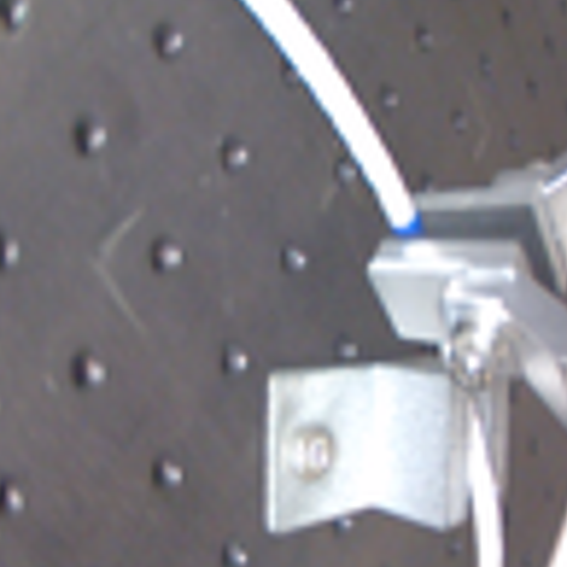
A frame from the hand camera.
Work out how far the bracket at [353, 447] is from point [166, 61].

8.6 centimetres

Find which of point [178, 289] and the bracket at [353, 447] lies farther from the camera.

The bracket at [353, 447]

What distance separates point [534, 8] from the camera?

22.9 centimetres

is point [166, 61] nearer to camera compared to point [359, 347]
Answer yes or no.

Yes

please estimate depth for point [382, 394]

16.1 centimetres

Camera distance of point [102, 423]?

11.9 centimetres

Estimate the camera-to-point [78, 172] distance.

11.5 centimetres

